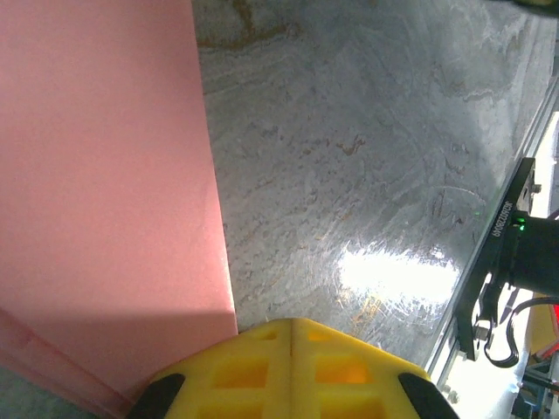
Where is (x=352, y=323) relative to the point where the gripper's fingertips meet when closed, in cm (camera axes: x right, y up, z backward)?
(2.4, -0.7, -3.5)

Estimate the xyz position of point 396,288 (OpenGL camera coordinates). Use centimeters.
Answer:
(5.0, -3.5, -15.2)

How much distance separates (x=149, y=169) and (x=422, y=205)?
0.437ft

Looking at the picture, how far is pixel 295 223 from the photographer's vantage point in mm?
95

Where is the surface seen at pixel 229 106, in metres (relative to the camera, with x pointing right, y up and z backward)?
(-0.012, 0.022, -0.073)

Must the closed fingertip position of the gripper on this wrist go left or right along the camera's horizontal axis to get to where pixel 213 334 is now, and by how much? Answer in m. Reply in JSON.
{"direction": "left", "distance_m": 0.017}

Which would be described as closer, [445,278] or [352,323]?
[352,323]

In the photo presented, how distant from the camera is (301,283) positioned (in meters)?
0.101

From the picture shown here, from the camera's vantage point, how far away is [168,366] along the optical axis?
0.069 metres

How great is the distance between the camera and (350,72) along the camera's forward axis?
0.337 feet

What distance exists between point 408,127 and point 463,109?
0.068 meters

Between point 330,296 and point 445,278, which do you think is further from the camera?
point 445,278

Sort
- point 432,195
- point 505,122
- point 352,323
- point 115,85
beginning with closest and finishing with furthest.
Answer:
point 115,85
point 352,323
point 432,195
point 505,122

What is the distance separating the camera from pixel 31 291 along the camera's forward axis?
0.163ft

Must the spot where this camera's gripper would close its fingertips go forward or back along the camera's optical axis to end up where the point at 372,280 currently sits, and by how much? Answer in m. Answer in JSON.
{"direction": "forward", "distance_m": 0.041}

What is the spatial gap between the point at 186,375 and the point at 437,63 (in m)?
0.153

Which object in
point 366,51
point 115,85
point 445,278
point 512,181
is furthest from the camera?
point 512,181

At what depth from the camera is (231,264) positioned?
80mm

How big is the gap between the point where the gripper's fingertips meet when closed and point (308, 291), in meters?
0.017

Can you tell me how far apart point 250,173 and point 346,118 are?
0.136ft

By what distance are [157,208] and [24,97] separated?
0.084 feet

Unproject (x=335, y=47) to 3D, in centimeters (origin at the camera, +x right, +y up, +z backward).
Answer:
(1.5, 4.6, -9.6)

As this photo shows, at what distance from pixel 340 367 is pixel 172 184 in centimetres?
5.0

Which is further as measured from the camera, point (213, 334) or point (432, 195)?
point (432, 195)

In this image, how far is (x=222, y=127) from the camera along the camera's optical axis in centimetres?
7.2

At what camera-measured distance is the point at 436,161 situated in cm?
16.4

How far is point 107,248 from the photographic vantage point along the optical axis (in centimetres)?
5.7
